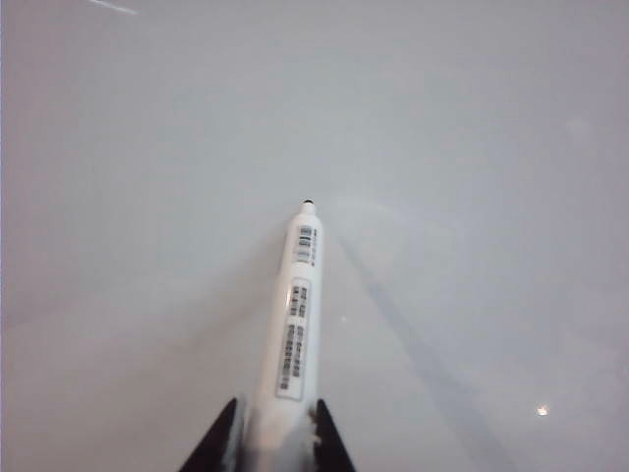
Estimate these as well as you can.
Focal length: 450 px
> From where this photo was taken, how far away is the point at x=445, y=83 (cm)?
18.3 centimeters
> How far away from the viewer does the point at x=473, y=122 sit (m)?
0.181 meters
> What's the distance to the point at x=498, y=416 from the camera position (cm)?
18.7 centimeters
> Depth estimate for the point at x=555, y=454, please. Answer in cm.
18.0 centimeters
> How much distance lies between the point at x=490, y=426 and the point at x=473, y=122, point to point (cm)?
12.6 centimeters
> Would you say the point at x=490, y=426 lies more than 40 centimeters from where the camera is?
no
